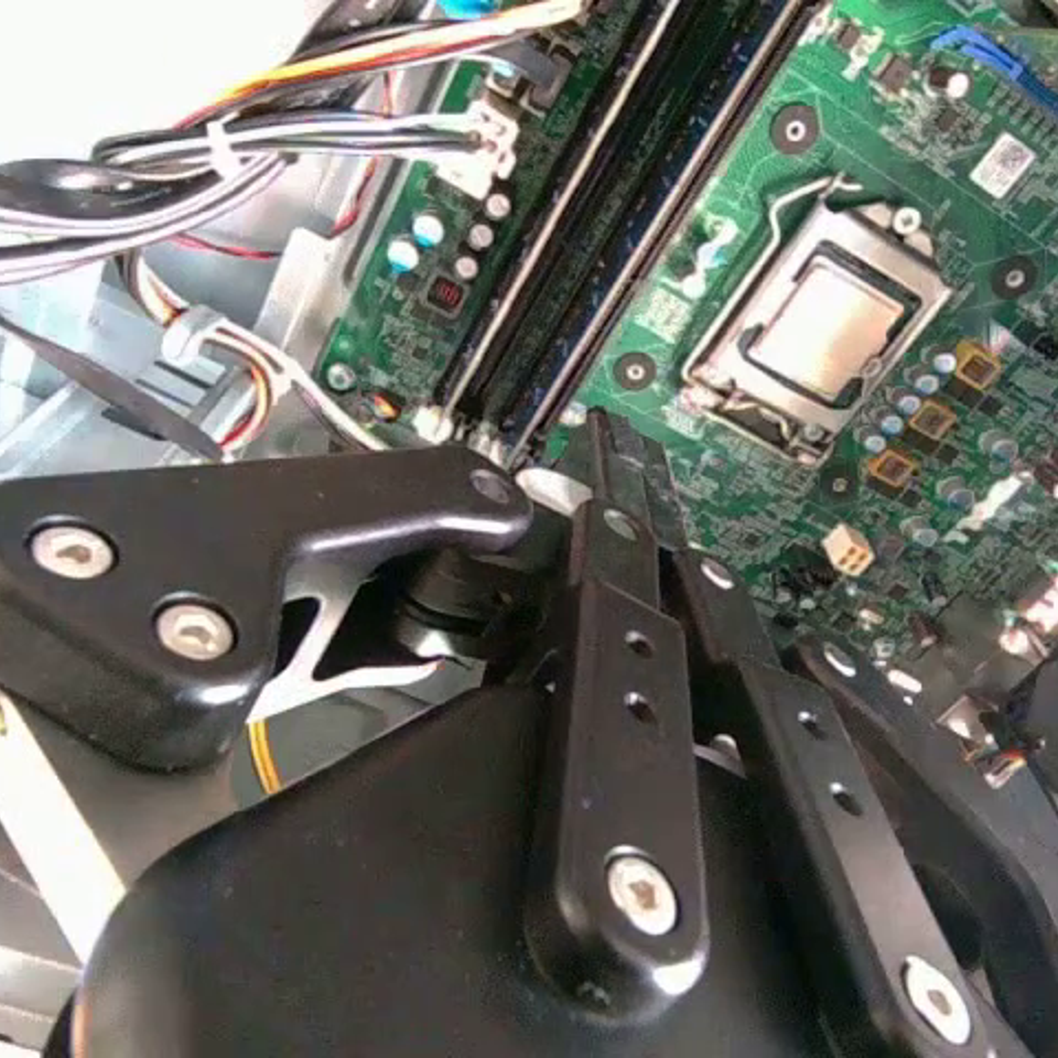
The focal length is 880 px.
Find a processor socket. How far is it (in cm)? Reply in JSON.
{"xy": [838, 298], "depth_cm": 21.4}
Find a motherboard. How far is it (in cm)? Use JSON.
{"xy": [920, 309], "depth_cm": 21.6}
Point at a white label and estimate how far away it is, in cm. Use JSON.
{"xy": [1008, 155], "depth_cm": 20.0}
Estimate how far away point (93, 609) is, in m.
0.07
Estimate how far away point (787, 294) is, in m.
0.21
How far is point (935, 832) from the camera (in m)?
0.10
